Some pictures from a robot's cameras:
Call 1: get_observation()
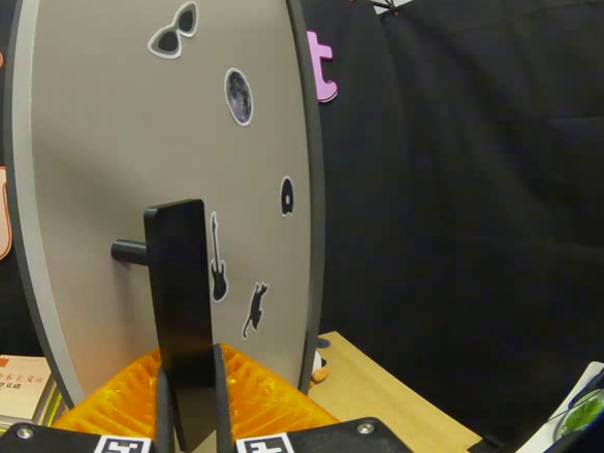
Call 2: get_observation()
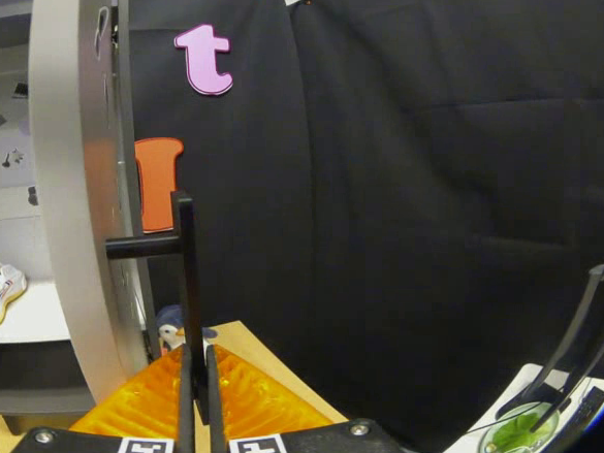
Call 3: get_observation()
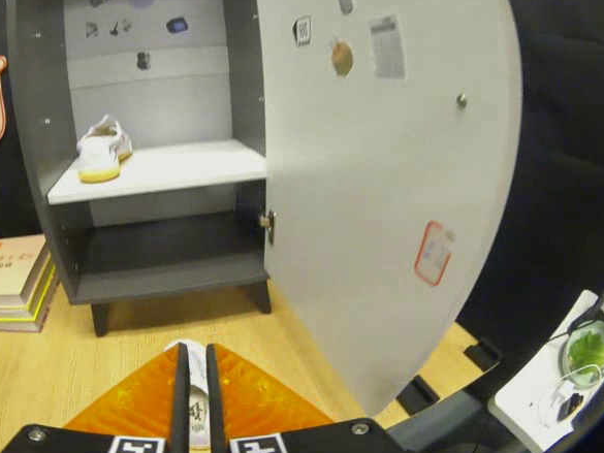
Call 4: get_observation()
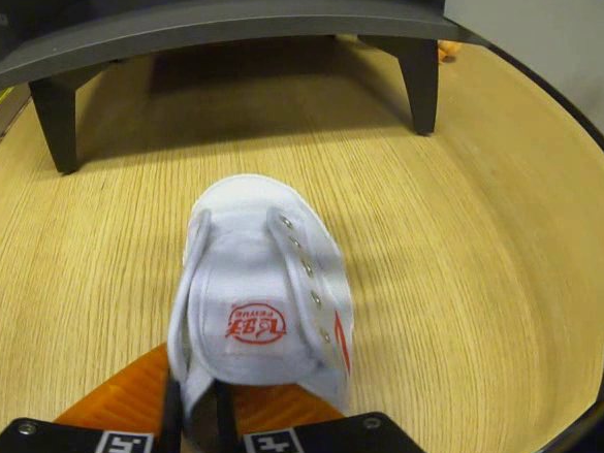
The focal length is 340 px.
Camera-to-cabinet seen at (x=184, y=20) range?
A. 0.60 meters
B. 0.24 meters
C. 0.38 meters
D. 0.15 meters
D
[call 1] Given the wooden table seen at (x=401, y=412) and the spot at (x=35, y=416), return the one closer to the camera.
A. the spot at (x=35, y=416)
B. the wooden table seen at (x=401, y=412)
A
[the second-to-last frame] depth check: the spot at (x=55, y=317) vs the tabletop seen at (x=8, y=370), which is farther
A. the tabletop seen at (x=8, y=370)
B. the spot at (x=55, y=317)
B
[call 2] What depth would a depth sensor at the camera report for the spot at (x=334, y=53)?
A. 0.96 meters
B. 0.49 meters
A
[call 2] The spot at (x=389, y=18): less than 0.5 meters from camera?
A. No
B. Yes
A
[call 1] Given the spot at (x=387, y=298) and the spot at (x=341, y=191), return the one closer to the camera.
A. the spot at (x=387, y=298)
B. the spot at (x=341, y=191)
B
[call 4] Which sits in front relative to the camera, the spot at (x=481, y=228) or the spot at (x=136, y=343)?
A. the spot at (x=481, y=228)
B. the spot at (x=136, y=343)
B
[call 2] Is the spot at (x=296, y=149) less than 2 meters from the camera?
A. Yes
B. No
A
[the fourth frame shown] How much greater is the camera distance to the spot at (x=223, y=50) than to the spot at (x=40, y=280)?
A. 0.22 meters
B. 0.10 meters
A
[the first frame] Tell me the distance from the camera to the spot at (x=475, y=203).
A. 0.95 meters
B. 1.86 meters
A
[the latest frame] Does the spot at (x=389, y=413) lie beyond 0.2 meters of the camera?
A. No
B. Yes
A
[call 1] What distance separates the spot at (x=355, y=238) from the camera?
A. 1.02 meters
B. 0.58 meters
A
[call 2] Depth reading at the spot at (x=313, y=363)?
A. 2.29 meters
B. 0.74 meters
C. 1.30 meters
C
